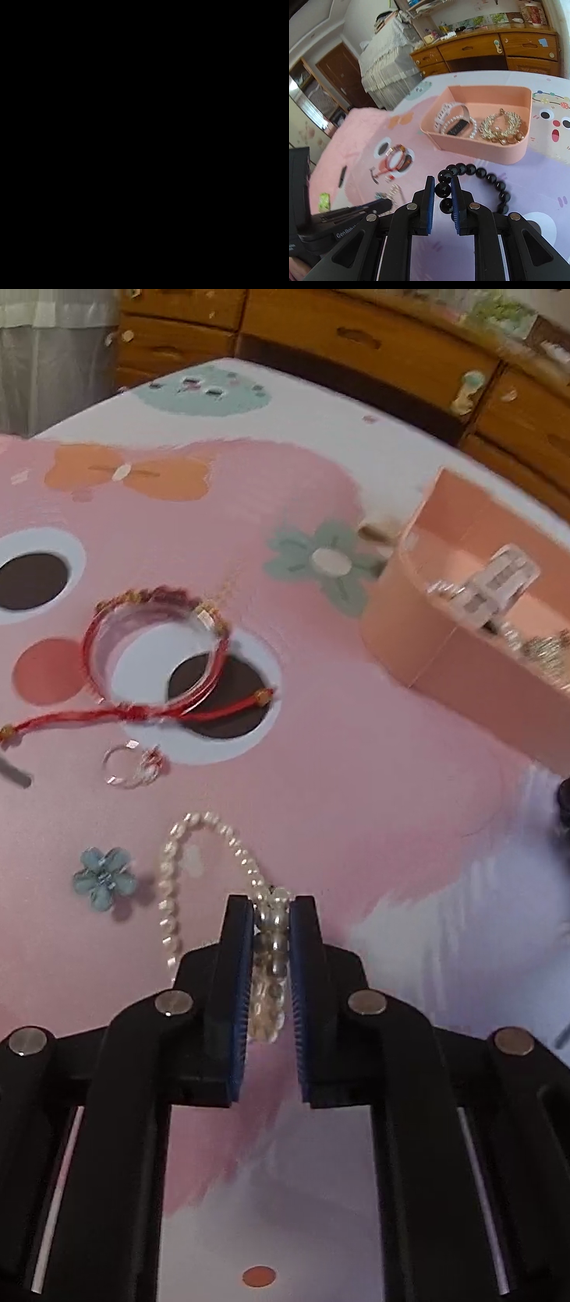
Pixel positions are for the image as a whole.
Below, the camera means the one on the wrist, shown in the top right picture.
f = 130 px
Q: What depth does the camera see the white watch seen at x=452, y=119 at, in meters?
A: 0.263 m
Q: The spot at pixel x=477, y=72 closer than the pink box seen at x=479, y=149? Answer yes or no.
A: no
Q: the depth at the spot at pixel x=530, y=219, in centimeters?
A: 9.9 cm
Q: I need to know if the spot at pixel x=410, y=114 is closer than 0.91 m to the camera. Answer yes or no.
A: yes
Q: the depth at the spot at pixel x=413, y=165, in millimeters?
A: 250 mm
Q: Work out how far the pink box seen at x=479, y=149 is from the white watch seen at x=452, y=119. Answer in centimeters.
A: 11.4 cm
